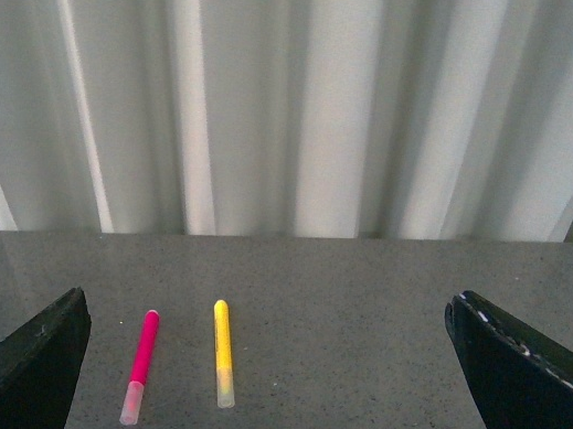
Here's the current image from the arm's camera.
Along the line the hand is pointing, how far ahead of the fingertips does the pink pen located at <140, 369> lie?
8 in

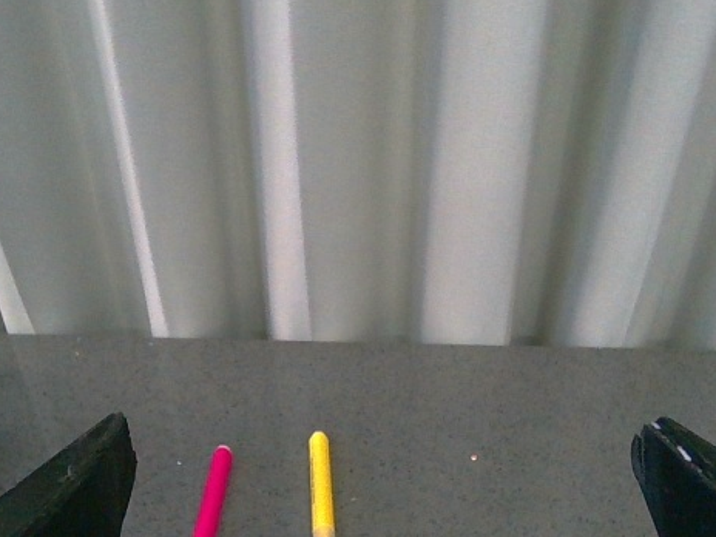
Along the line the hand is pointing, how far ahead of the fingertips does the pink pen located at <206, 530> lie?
8 in

